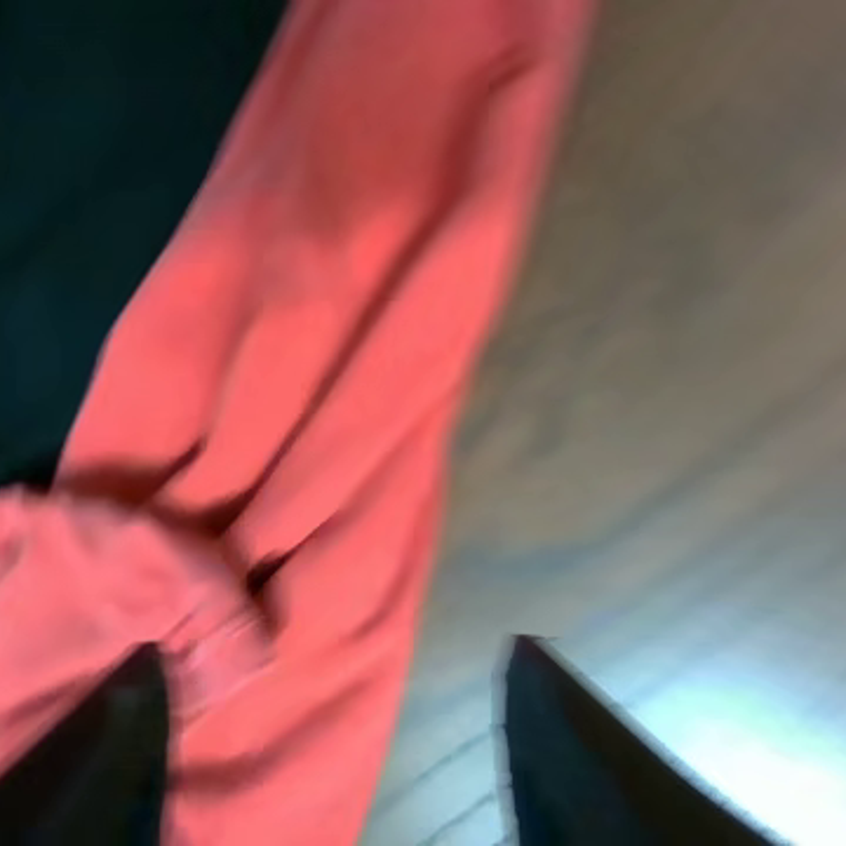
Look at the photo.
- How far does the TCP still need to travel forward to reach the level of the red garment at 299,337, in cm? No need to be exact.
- roughly 20cm
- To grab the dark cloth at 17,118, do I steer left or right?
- left
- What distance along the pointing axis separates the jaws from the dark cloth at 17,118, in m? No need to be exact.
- roughly 0.28m
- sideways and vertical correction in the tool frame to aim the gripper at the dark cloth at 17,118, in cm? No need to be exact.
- 14cm to the left and 5cm up
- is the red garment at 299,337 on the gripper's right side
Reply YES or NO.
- NO
